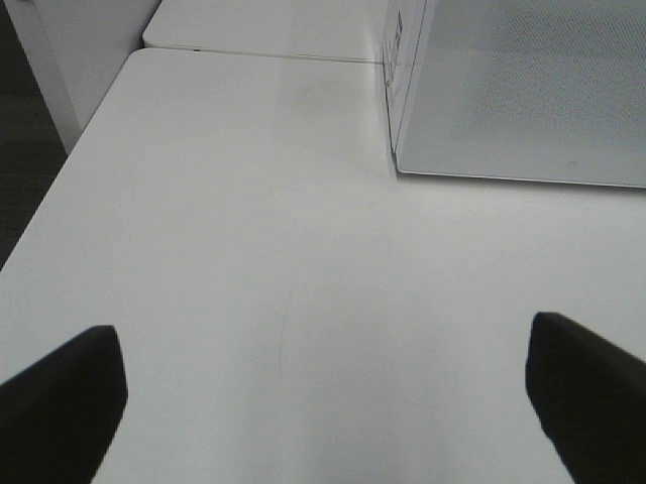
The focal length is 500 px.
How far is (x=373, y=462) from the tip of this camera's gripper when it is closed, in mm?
268

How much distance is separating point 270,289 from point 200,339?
0.07 meters

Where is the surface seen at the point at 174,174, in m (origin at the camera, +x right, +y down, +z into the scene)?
(-0.158, -0.049, 0.538)

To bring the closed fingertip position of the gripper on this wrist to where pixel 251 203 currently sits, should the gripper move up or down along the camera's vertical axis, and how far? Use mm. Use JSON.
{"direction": "up", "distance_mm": 49}

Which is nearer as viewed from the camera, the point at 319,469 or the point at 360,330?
the point at 319,469

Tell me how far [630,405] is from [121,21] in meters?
0.72

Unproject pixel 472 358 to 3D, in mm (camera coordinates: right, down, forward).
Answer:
(124, 113, 408)

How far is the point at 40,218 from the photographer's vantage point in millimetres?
485

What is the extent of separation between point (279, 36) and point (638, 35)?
491 mm

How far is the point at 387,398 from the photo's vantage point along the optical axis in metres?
0.38

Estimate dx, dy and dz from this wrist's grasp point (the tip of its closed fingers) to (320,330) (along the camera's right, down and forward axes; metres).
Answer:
(0.000, 0.061, 0.297)

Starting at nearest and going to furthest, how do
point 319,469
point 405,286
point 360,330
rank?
1. point 319,469
2. point 360,330
3. point 405,286

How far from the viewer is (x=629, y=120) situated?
0.48m

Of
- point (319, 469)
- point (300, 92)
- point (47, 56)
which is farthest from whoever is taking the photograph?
point (300, 92)

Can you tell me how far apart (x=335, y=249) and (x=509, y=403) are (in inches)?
7.73

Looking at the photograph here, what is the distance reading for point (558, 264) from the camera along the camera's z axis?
48.3 cm

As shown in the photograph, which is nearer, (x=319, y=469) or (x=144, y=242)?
(x=319, y=469)

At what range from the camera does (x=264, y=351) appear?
0.40 metres

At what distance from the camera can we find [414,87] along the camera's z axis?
1.523 ft

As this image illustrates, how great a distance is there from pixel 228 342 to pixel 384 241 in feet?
0.59

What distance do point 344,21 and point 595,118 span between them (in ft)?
1.49

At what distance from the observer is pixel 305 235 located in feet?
1.61

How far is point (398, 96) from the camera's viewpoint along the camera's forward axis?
533 mm

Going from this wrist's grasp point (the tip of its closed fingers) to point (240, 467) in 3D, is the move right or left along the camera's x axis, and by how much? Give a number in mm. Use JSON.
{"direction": "left", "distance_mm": 54}

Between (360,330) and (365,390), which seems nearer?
(365,390)

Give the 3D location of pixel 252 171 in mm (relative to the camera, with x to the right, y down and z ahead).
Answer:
(-75, -53, 549)

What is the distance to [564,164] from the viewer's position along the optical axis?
0.53 meters
